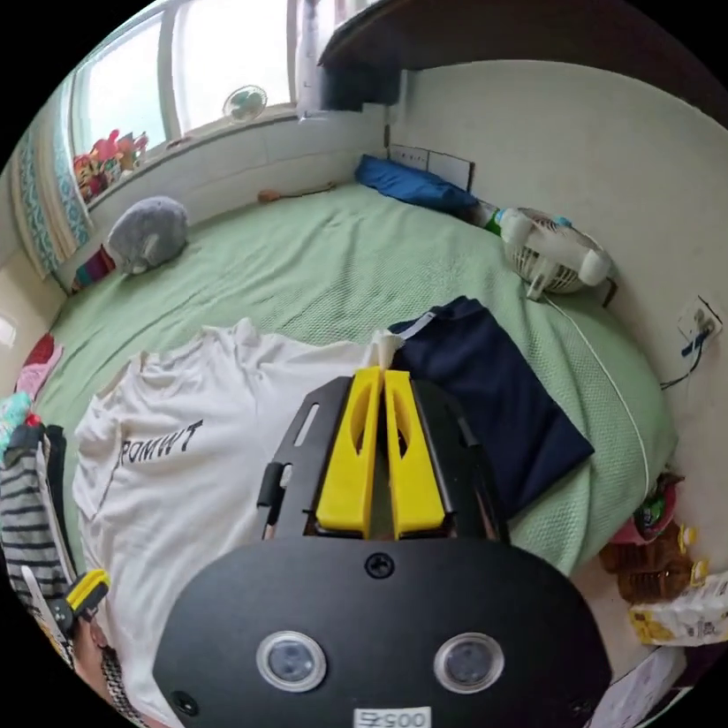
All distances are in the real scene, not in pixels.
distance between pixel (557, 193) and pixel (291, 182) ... 114.6 centimetres
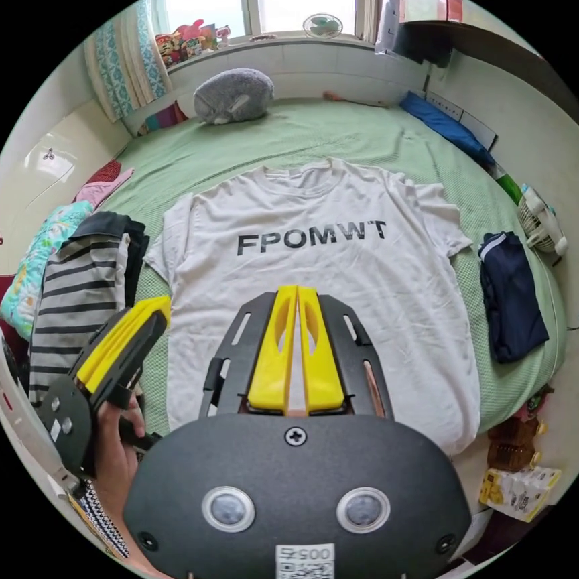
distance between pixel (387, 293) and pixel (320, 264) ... 11.3 centimetres
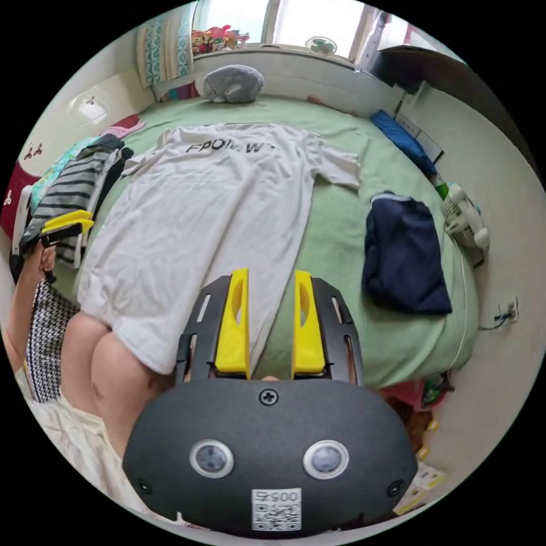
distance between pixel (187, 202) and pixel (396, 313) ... 43.7 centimetres
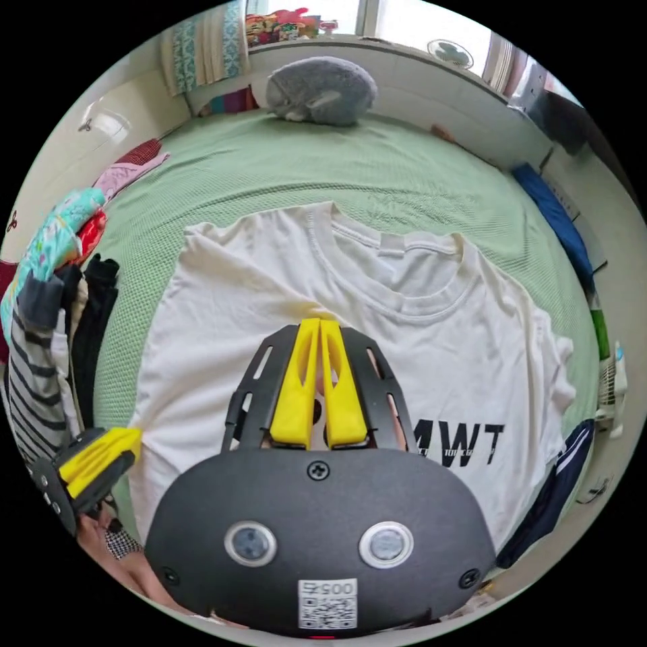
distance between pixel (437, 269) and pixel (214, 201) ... 32.0 centimetres
